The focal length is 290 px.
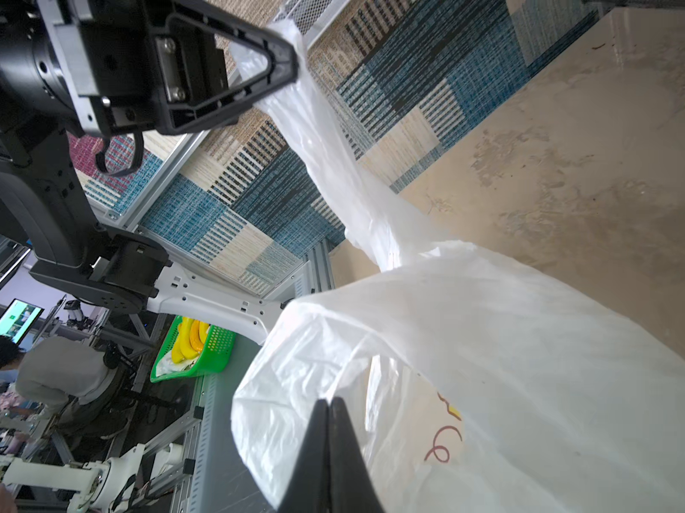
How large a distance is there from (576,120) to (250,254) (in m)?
0.743

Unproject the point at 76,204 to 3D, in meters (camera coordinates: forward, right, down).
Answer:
(0.292, -0.282, -0.051)

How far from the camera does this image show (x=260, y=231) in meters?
0.763

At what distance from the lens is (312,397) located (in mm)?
137

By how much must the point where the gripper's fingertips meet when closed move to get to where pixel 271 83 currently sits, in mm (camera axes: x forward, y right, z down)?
(59, -35, -138)

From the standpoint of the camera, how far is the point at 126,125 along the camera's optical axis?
0.154 m

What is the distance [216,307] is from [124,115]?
328 millimetres

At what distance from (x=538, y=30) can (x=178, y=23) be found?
716 mm

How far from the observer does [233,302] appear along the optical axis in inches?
17.81

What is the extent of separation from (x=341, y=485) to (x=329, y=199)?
0.503ft

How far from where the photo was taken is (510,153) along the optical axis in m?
0.536

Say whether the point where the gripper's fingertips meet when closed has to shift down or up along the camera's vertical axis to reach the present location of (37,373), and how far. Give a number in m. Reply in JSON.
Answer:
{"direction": "down", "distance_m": 0.719}

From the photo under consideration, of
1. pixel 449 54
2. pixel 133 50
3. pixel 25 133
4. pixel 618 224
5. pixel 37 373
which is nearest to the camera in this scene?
pixel 133 50

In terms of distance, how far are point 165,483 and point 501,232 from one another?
3.088ft

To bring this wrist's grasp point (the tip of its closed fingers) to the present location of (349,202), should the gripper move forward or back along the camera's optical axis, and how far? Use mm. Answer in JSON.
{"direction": "forward", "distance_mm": 96}

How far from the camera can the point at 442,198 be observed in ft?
1.941

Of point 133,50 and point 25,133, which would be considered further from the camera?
point 25,133

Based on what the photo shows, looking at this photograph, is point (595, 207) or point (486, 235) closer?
point (595, 207)

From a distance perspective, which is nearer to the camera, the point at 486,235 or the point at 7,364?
the point at 486,235

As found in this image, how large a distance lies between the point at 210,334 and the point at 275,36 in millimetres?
778

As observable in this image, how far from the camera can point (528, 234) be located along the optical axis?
443 millimetres

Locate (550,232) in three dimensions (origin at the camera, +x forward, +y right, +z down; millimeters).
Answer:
(425, 295, -32)

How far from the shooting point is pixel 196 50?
0.156 m

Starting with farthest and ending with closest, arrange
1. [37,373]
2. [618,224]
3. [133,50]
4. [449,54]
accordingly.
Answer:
[37,373] → [449,54] → [618,224] → [133,50]

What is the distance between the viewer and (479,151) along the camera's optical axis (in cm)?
58.7

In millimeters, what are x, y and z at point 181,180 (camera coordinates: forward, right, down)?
(639, -368, -162)

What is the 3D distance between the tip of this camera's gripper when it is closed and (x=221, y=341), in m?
0.808
